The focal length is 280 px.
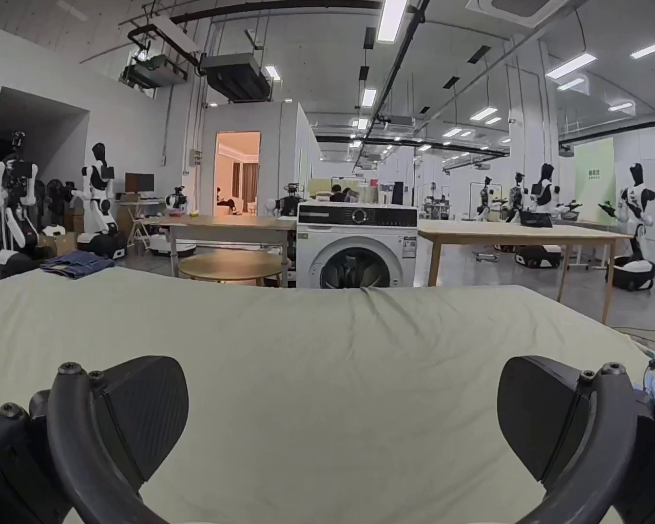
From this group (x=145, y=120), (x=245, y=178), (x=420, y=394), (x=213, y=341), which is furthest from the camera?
(x=245, y=178)

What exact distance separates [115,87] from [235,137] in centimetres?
324.7

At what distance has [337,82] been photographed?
24.360 feet

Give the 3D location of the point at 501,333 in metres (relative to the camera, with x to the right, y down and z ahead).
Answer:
(0.413, 0.186, 0.573)

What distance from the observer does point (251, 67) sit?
4187 mm

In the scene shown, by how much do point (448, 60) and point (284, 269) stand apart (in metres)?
8.268

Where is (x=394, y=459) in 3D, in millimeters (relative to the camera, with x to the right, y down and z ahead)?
(77, 246, 282)

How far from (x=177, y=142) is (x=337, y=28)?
4.754 m

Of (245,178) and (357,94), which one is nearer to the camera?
(245,178)

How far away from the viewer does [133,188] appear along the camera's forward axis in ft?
13.981

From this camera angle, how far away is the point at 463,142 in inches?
281.39

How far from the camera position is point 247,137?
6.198m

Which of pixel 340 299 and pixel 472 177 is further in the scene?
pixel 472 177

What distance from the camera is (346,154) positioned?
7.565 meters

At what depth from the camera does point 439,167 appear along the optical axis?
7.205 m

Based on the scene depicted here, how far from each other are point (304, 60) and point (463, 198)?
6.187 meters

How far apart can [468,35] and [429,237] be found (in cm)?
694.9

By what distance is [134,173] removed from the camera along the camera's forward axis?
426.2cm

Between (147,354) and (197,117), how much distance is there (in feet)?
21.693

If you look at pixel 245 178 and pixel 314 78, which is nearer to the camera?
pixel 245 178

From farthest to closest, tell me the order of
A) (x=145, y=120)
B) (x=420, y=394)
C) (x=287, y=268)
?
(x=145, y=120), (x=287, y=268), (x=420, y=394)

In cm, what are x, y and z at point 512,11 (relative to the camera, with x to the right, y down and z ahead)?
(216.8, -283.5, 178.6)

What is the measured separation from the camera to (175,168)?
5.256 metres
